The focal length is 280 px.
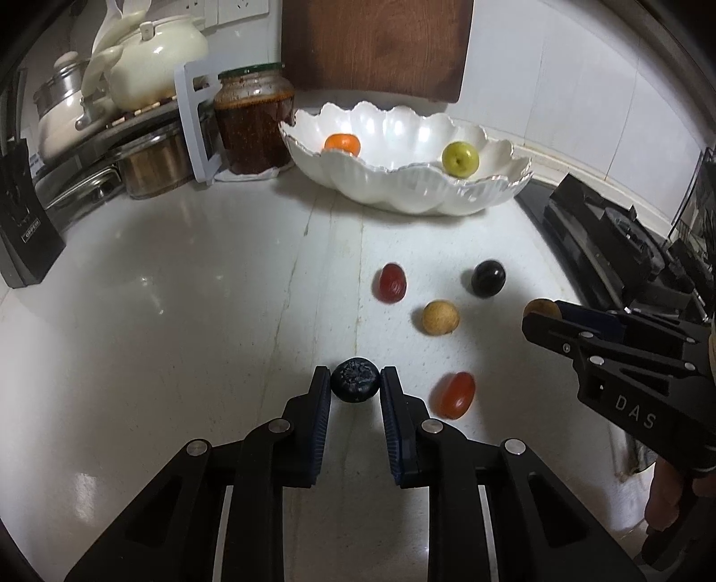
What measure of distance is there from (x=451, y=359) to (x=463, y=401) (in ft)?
0.112

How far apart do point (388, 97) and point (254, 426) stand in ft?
1.513

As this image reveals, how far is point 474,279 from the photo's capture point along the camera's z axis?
0.188 metres

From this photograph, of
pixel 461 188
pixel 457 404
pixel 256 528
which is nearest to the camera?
pixel 256 528

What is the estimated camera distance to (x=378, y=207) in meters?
0.246

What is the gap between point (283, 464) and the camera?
0.064m

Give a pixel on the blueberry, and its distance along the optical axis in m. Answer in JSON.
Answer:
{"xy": [355, 379], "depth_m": 0.115}

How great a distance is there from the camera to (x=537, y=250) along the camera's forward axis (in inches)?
9.35

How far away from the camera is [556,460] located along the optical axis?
0.366ft

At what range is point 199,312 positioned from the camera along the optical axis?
6.83 inches

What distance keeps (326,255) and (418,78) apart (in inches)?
12.64

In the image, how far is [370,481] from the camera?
113 millimetres

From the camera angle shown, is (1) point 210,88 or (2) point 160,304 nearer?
(2) point 160,304

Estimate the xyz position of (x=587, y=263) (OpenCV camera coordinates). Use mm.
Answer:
(266, -47, 229)

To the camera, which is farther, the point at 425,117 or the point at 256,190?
the point at 425,117

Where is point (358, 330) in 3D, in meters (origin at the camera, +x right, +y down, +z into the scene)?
(0.002, 0.017, 0.170)

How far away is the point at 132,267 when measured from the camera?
0.203 m

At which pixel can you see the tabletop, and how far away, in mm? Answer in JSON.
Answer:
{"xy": [202, 291], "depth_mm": 186}

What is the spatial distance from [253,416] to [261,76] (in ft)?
1.093
